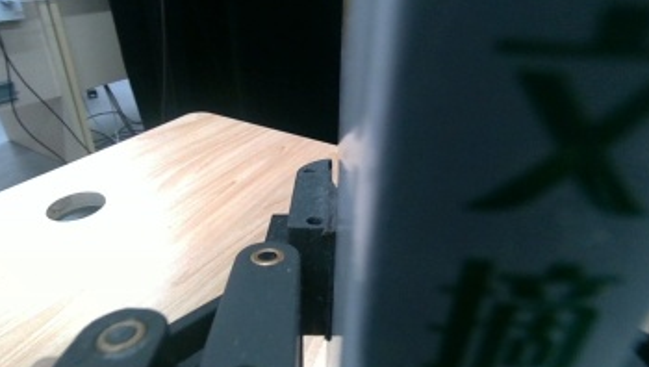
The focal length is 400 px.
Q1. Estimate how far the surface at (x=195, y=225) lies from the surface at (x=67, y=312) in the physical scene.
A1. 11.7 cm

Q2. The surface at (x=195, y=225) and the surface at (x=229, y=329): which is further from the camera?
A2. The surface at (x=195, y=225)

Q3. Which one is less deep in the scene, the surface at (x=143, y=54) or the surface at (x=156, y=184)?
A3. The surface at (x=156, y=184)

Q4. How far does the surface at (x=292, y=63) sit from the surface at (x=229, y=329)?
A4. 147.9 cm

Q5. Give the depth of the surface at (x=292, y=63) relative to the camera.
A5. 146.4 cm

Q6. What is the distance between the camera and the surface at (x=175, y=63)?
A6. 140.8 cm

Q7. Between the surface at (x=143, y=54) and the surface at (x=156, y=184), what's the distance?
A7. 109.6 cm

